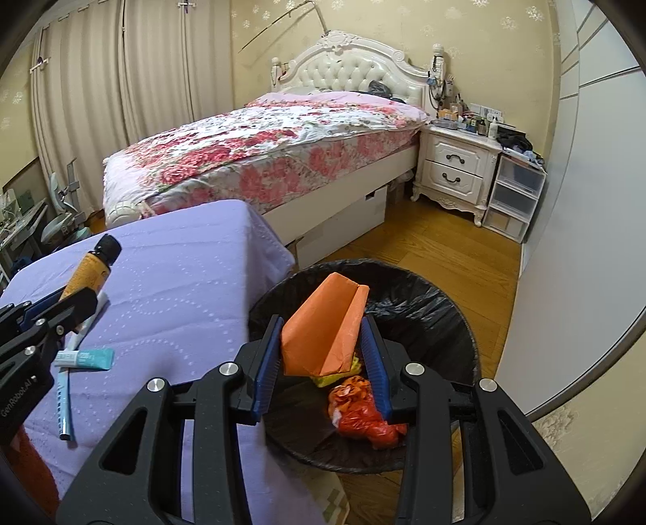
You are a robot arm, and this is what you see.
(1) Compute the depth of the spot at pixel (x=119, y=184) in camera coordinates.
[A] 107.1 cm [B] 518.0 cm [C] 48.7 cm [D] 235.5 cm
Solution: C
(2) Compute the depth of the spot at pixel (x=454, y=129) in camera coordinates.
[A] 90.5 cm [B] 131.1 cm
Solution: B
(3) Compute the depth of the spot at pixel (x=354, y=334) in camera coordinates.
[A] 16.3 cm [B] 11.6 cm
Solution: B
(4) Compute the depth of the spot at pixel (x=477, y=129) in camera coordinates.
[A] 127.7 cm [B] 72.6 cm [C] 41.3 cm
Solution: A
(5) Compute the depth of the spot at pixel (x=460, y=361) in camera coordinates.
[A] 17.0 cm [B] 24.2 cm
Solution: B
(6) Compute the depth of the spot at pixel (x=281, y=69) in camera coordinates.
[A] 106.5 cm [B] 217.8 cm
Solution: B
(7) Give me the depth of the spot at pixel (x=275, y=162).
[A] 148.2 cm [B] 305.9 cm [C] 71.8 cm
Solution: C
